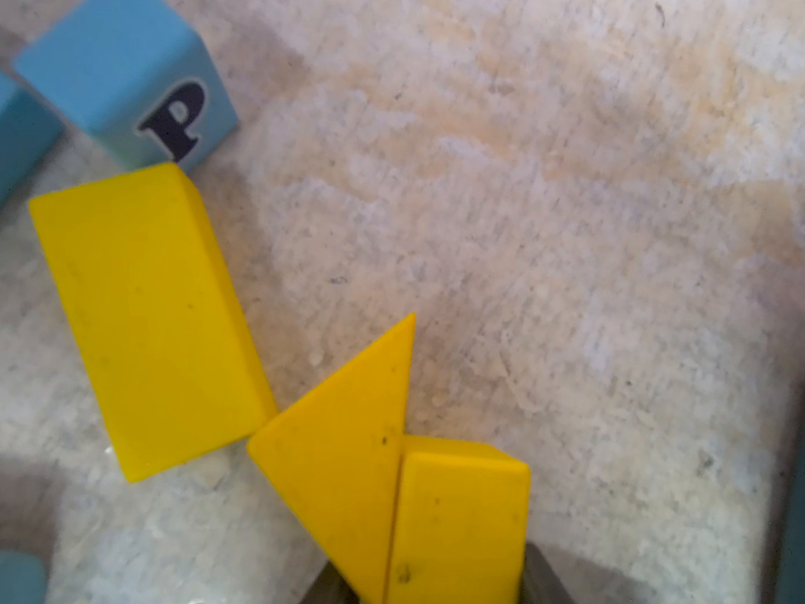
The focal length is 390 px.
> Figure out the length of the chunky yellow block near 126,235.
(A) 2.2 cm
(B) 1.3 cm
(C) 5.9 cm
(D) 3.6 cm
C
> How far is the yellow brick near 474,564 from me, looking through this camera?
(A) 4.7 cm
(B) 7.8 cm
B
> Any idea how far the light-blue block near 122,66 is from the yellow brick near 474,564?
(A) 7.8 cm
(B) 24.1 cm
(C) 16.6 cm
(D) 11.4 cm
D
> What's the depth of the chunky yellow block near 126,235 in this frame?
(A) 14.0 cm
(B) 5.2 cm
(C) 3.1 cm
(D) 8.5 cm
D
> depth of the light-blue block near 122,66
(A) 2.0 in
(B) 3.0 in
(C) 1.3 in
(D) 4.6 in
B
